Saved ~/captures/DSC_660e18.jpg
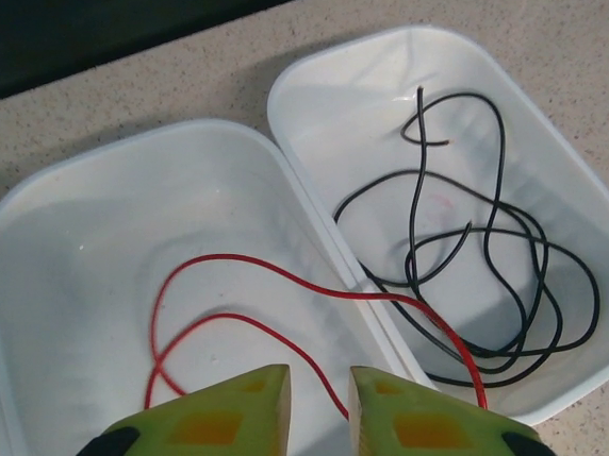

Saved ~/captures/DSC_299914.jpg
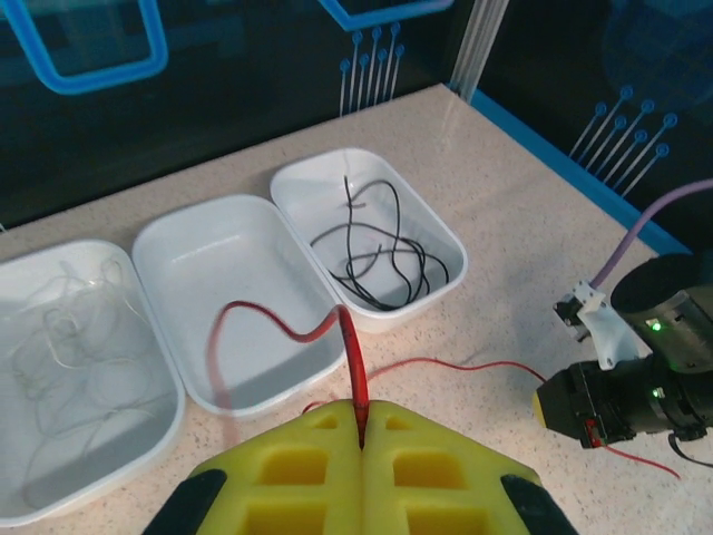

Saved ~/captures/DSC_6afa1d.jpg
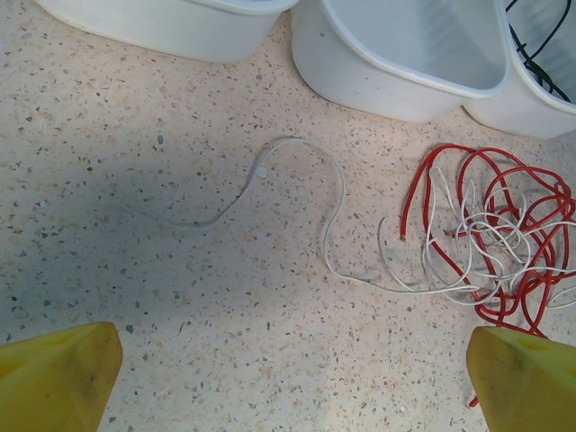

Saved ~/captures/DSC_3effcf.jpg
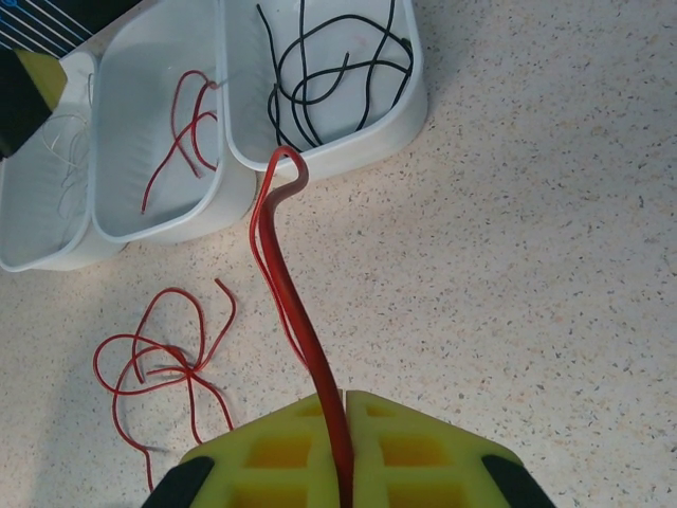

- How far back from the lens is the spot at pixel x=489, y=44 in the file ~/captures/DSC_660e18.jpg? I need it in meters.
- It's roughly 0.379 m from the lens.
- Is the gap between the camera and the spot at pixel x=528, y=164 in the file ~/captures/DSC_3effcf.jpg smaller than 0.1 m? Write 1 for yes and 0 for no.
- 0
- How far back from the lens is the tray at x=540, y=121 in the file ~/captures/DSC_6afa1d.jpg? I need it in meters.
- The tray at x=540, y=121 in the file ~/captures/DSC_6afa1d.jpg sits about 0.304 m away.
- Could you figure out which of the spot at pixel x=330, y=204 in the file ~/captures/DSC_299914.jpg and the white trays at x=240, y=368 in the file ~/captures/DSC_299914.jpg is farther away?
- The spot at pixel x=330, y=204 in the file ~/captures/DSC_299914.jpg.
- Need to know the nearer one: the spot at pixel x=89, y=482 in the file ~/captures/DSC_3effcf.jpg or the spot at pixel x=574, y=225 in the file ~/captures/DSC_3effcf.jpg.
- The spot at pixel x=574, y=225 in the file ~/captures/DSC_3effcf.jpg is in front.
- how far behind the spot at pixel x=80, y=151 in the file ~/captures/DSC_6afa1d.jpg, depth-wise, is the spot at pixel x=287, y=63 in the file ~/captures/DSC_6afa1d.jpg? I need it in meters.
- The spot at pixel x=287, y=63 in the file ~/captures/DSC_6afa1d.jpg sits 0.072 m further back.
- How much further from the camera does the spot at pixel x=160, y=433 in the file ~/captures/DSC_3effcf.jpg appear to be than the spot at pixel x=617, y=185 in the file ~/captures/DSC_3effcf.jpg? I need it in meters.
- My estimate is 0.123 m.
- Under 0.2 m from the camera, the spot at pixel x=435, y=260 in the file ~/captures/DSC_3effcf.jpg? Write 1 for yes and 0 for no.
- 0
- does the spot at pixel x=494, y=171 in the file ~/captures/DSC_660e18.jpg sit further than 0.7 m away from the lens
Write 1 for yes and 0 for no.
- 0
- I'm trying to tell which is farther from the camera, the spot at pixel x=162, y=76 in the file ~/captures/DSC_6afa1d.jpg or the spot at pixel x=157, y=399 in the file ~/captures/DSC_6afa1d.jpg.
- I'd go with the spot at pixel x=162, y=76 in the file ~/captures/DSC_6afa1d.jpg.
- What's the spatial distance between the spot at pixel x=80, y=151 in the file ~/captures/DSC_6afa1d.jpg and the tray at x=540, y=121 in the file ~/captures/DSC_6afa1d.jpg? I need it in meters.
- Close to 0.356 m.
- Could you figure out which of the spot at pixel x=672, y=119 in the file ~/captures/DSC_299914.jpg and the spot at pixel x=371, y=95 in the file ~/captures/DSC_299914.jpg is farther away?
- That's the spot at pixel x=371, y=95 in the file ~/captures/DSC_299914.jpg.
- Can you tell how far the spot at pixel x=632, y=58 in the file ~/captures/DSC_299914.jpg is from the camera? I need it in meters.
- The camera is 0.610 m from the spot at pixel x=632, y=58 in the file ~/captures/DSC_299914.jpg.
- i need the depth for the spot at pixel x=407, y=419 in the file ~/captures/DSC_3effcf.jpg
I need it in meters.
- Roughly 0.076 m from the viewpoint.
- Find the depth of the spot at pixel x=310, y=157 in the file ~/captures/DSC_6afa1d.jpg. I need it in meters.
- The spot at pixel x=310, y=157 in the file ~/captures/DSC_6afa1d.jpg sits about 0.243 m away.
